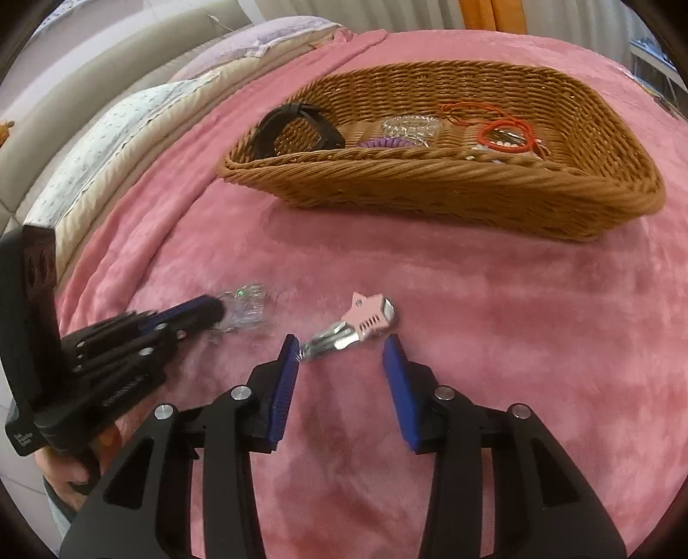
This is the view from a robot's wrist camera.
Which object has the greater depth, the surface at (183, 129) or the surface at (266, 205)? Reply in plain English.
Answer: It's the surface at (183, 129).
For the surface at (237, 234) and the surface at (202, 328), which is farther from the camera? Reply in plain English.
Answer: It's the surface at (237, 234).
What's the camera's distance to the surface at (381, 439) in cm? Reply in plain English.
Answer: I'd estimate 9.7 centimeters.
How far back from the lens is the surface at (395, 72) in cm? Reply in plain English.
Answer: Approximately 19.8 centimeters.
How far away from the viewer does the surface at (190, 309) sit in cm? Reply in plain English.
Answer: The camera is 14.9 centimeters from the surface at (190, 309).
